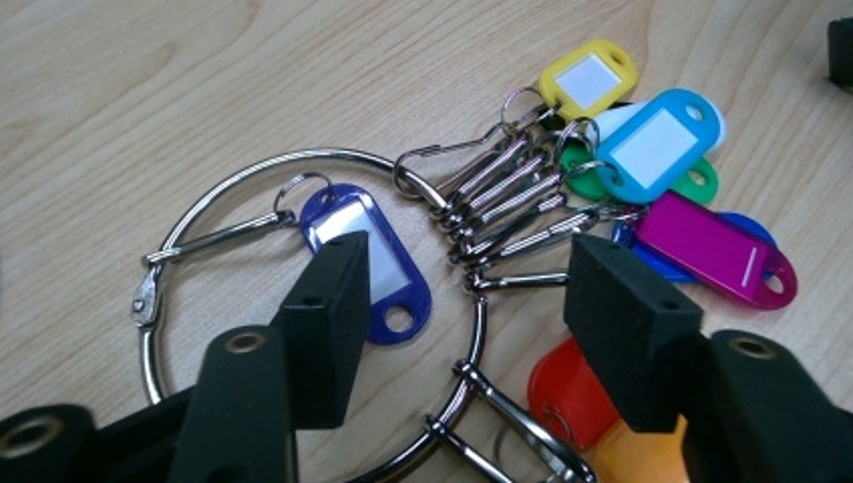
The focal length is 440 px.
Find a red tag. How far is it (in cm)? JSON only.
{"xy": [572, 407], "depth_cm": 9.6}
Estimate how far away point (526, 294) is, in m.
0.115
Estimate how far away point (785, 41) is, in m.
0.163
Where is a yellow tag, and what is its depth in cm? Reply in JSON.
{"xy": [590, 77], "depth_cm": 13.9}
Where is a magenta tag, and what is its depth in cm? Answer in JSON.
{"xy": [727, 256], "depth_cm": 11.4}
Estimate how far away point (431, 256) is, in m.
0.119
